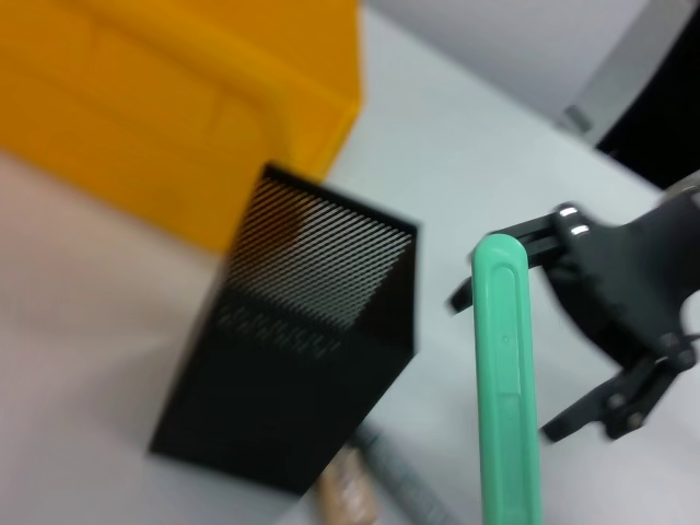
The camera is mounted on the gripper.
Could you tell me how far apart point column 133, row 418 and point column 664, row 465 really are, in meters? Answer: 0.303 meters.
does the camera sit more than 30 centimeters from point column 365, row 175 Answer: Yes.
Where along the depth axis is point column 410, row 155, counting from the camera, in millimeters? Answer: 502 millimeters.
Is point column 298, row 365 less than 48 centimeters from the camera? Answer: Yes.
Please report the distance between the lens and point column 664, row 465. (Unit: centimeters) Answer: 39.5 centimeters.
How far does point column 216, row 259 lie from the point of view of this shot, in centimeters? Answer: 36.1 centimeters.
